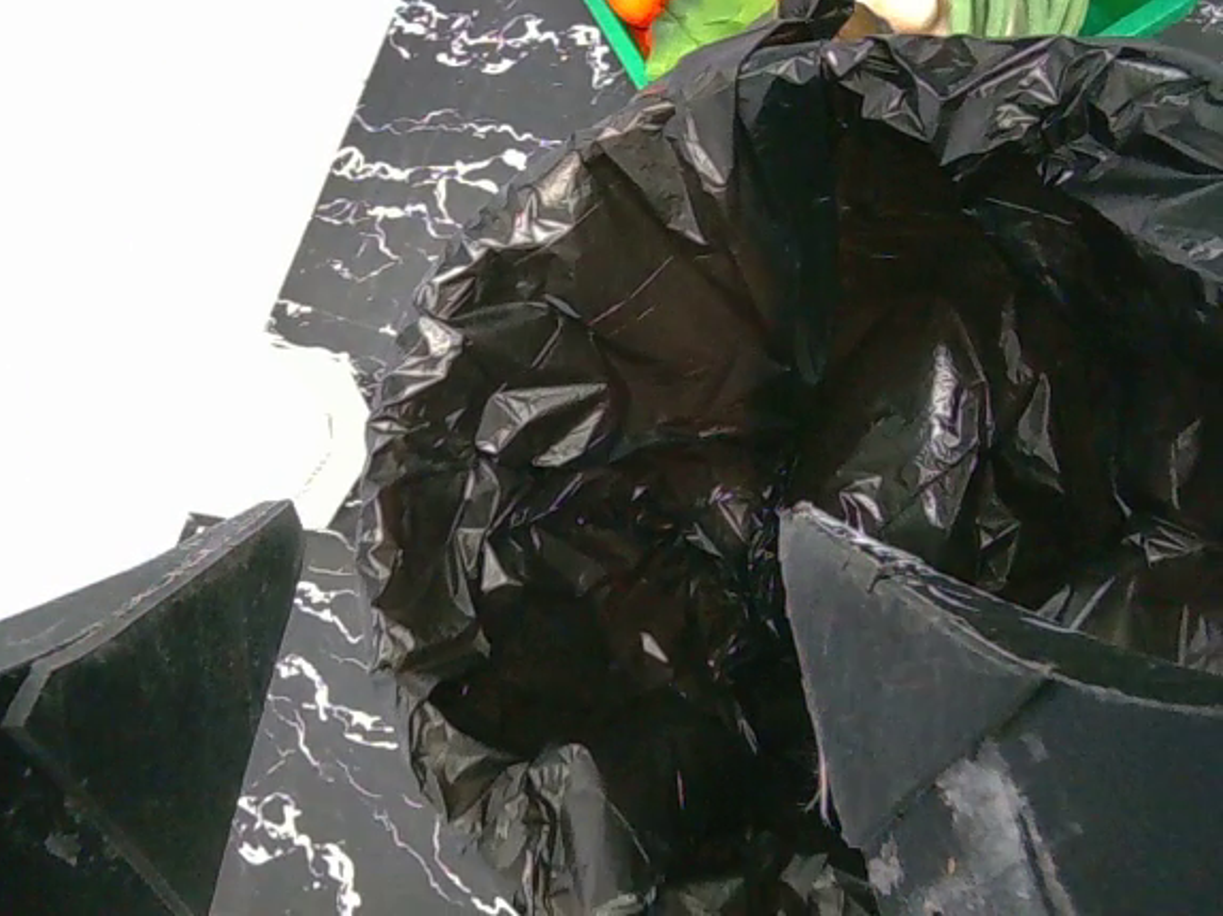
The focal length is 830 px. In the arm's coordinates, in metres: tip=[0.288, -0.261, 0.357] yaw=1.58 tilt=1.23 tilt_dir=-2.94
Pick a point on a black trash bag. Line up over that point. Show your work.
Black trash bag: at (889, 282)
Going straight down, the gripper lands at: (834, 630)
Gap right in the image ~ 0.055 m
Gap up in the image ~ 0.124 m
Image right, in the arm's axes = (cos(yaw), sin(yaw)) = (cos(1.58), sin(1.58)) = (-0.009, 1.000)
Image up, in the arm's axes = (-sin(yaw), cos(yaw)) = (-1.000, -0.009)
Move = gap right * image right + gap up * image up = 0.055 * (-0.009, 1.000) + 0.124 * (-1.000, -0.009) = (-0.124, 0.054) m
Target = tip + move = (0.288, -0.261) + (-0.124, 0.054) = (0.164, -0.207) m
Length of the move = sqrt((-0.124)**2 + 0.054**2) = 0.135 m
Lined up before moving (within 0.02 m)? 0.135 >= 0.02, so no
